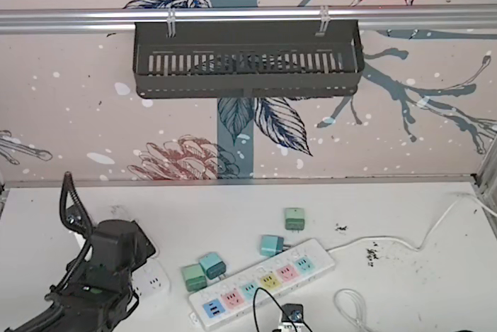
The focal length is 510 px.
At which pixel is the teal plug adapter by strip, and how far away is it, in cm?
(270, 245), 109.0 cm
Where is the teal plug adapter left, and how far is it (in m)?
(214, 267), 1.053 m
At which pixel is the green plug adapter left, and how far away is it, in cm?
(194, 279), 104.4 cm
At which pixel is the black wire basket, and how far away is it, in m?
(213, 59), 1.078 m
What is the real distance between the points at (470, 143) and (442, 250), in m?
0.281
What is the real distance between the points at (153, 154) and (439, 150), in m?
0.677
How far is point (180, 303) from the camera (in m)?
1.022
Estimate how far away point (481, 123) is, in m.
1.158
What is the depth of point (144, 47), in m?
0.946
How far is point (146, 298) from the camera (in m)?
1.020
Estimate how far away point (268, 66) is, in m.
1.073
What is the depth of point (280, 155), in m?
1.227
